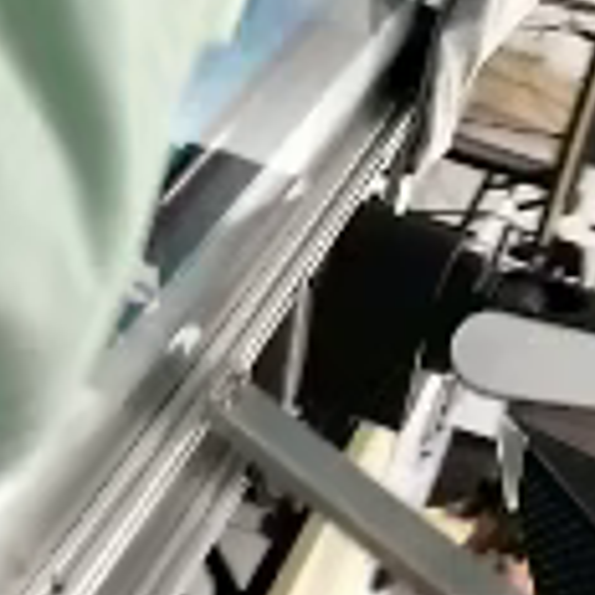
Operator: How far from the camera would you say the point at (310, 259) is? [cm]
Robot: 71.3
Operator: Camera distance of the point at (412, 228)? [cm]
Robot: 75.3
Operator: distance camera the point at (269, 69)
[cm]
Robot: 64.4
